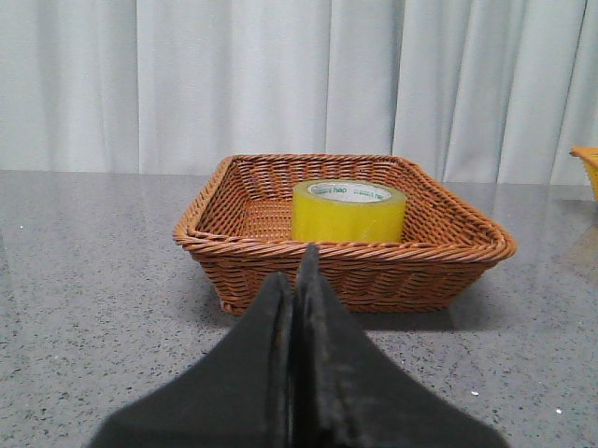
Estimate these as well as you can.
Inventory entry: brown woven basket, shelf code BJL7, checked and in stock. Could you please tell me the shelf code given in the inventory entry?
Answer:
Shelf code BJL7
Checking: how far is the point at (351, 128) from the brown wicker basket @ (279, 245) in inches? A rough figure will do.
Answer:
about 20in
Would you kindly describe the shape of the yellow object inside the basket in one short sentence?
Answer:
It is a short, wide cylinder.
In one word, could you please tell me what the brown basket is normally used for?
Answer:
Storage
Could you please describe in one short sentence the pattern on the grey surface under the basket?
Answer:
The grey surface has a fine speckled pattern.
